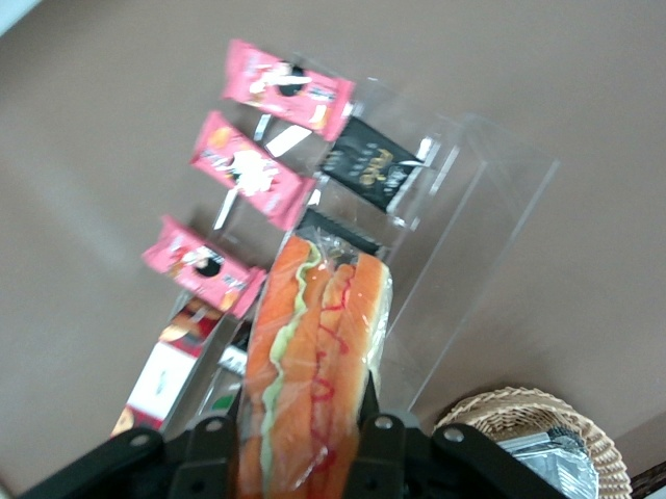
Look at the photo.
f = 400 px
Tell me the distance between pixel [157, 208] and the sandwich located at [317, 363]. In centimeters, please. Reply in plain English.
The distance is about 40.2 cm.
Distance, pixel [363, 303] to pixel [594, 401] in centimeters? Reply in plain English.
Estimated: 49.3 cm.
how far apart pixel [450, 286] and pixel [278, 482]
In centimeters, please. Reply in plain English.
The distance is about 39.7 cm.
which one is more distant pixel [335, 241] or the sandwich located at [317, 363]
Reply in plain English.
Pixel [335, 241] lies farther out.
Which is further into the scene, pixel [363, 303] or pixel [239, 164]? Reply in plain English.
Pixel [239, 164] is the farther one.
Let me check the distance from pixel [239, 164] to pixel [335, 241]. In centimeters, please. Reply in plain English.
The distance is about 12.6 cm.
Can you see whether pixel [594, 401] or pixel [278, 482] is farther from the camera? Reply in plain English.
The more distant is pixel [594, 401].
